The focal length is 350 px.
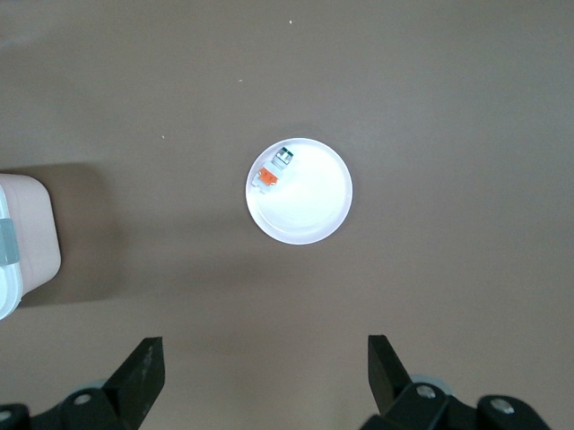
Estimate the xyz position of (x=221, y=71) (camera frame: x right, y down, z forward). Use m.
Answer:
(-0.117, -0.250, 0.593)

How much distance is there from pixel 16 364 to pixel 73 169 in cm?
39.8

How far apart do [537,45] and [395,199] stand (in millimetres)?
350

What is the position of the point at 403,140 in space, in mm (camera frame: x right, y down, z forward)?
(199, -133, 604)

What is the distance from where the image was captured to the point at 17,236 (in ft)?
1.663

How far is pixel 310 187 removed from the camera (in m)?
0.616

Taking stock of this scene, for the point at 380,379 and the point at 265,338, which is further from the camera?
the point at 265,338

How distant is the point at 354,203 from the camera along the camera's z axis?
24.36 inches

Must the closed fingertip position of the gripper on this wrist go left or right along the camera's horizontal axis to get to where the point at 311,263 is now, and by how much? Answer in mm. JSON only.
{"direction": "right", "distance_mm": 52}

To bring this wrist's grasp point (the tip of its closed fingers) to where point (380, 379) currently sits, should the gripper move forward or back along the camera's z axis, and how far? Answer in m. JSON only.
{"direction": "back", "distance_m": 0.035}

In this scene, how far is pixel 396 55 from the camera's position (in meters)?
0.587

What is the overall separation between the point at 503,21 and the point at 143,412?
732 mm

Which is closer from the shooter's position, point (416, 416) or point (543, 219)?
point (416, 416)

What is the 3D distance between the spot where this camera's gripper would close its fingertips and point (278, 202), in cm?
46.4

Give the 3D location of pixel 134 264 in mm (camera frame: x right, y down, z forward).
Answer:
(-286, 89, 638)

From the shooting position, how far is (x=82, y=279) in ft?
2.108

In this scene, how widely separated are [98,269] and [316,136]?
468mm

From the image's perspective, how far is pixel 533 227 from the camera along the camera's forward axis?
620mm

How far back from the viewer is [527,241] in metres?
0.623

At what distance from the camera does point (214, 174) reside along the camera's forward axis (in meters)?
0.616

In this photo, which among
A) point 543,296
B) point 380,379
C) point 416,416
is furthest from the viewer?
point 543,296

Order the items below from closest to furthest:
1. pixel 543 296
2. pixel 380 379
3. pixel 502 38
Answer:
1. pixel 380 379
2. pixel 502 38
3. pixel 543 296

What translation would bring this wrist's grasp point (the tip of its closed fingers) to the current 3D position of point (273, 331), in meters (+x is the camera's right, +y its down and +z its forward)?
(-0.019, 0.155, 0.486)

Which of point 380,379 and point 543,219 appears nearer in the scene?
point 380,379

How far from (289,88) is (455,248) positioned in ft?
1.350

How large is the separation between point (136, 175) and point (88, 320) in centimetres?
29.4

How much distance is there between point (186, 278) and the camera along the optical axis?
0.640m
